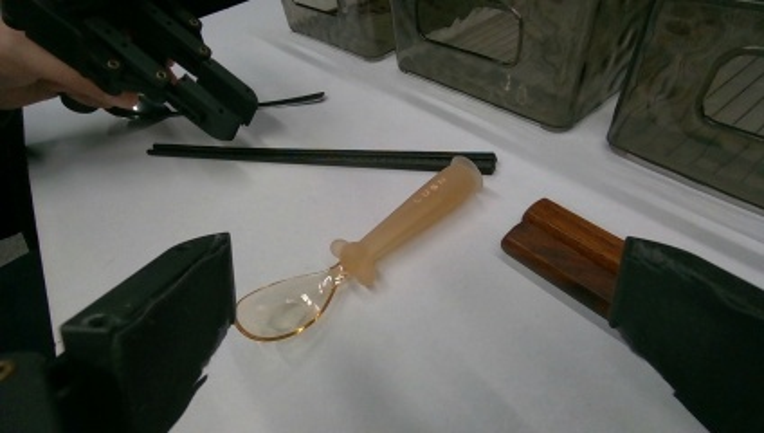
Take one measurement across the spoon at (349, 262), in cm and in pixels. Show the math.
Actual size ≈ 12.8 cm
Endpoints: (243, 333), (481, 177)
Size in the image = √((481 − 243)² + (333 − 177)²) = 285 px
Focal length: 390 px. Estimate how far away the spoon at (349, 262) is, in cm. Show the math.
Distance = focal length × actual size / size in the image = 390 × 12.8 / 285 = 17.5 cm
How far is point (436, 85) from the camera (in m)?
0.280
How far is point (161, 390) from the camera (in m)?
0.062
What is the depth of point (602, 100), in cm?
22.8
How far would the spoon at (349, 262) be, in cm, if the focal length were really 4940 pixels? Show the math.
Distance = focal length × actual size / size in the image = 4940 × 12.8 / 285 = 221.9 cm
